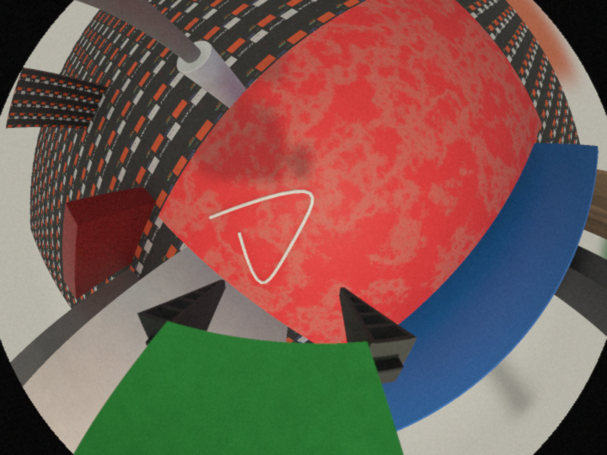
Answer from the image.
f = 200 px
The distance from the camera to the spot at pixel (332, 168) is 359 millimetres.
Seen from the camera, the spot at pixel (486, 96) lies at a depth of 287 millimetres.
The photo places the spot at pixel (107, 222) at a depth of 770 millimetres.
